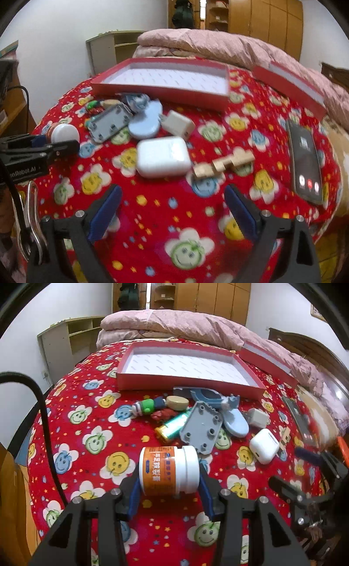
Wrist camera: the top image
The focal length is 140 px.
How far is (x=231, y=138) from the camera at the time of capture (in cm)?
17.4

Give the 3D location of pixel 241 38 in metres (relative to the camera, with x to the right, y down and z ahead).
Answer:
(0.406, -0.627, 0.581)

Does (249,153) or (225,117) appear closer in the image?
(249,153)

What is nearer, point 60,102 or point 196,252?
point 196,252

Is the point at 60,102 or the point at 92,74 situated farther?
the point at 92,74

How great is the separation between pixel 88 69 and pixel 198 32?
49.31 inches

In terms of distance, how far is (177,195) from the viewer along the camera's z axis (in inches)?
4.97

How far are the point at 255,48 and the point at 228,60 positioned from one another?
0.195 meters

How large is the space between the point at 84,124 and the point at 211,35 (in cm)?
85.4

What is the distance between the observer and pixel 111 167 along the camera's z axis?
14.6 cm

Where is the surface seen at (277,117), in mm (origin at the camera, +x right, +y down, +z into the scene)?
(197, -49, 208)

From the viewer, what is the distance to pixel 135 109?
173 millimetres

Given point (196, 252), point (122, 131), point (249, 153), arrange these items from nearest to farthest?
point (196, 252)
point (249, 153)
point (122, 131)

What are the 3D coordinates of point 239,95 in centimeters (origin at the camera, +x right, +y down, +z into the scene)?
(13.1, -9.5, 24.6)

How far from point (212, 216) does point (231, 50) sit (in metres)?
0.798

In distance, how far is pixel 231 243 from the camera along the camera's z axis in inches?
3.50

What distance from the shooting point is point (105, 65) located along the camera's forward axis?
3.921 feet

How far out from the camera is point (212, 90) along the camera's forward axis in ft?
0.825

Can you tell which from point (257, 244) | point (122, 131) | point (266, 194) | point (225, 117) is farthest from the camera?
point (225, 117)

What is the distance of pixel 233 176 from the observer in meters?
0.138

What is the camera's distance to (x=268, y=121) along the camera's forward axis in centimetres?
19.6

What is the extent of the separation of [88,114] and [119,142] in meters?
0.113

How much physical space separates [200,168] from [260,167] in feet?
0.249
